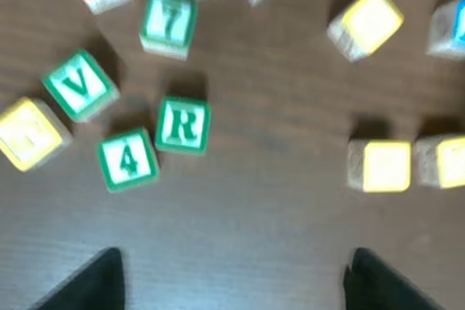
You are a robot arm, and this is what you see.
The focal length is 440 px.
Is a right pan the correct fix for the cube @ column 27, row 131 being off-centre?
No
Which way should the camera pan to bring the cube @ column 27, row 131 to the centre of the view, left or right?
Left
